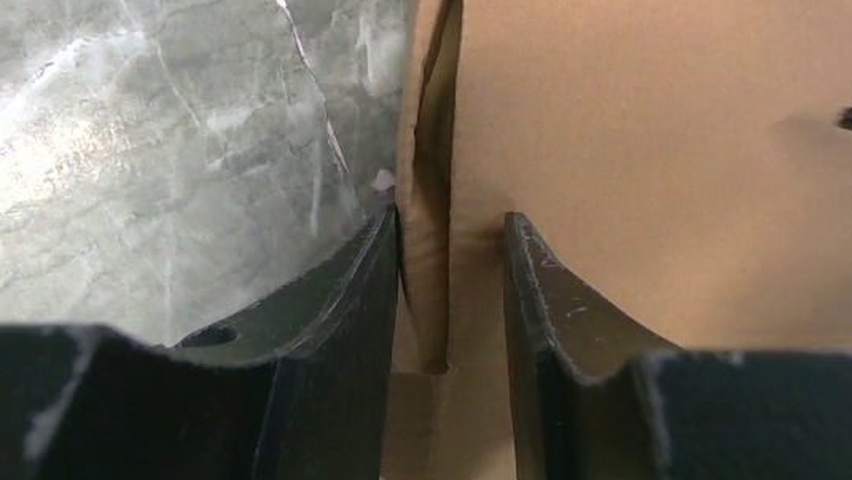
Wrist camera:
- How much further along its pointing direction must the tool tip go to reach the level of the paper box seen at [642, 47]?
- 1.9 inches along the approach axis.
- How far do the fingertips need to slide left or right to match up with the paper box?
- Should be 2.0 inches right.
